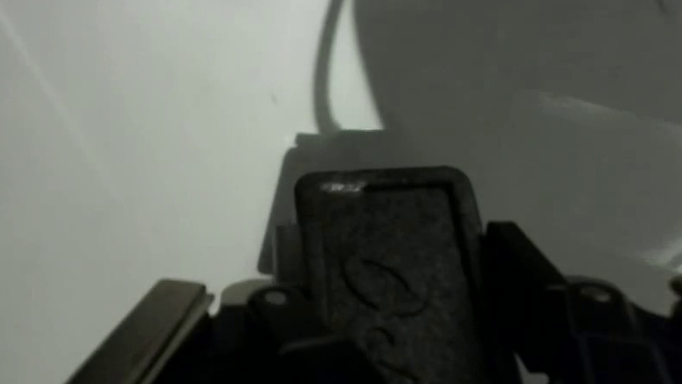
nearer item, the board eraser at x=420, y=231 vs point x=127, y=357:
point x=127, y=357
camera-to-point x=408, y=249 distance:
16.2 cm
viewer distance to point x=617, y=311:
12.4 cm
farther item, point x=366, y=321 vs point x=257, y=306:
point x=366, y=321
point x=457, y=203 or point x=205, y=315 nearer camera:
point x=205, y=315
